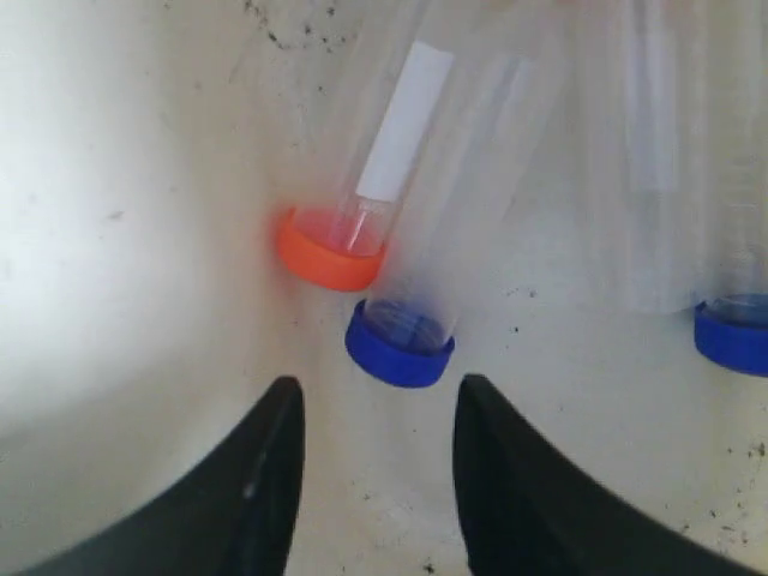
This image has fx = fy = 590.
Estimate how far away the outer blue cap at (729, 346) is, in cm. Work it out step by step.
Physical span ≈ 1.3 cm
Edges: (723, 366), (738, 321)
Apparent span = √((738 - 723)² + (366 - 321)²) = 47 px
Depth = focal length · physical span / apparent span = 590 · 1.3 / 47 = 16.3 cm
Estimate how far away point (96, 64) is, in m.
0.116
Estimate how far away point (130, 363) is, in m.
0.124
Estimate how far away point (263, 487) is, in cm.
8.3
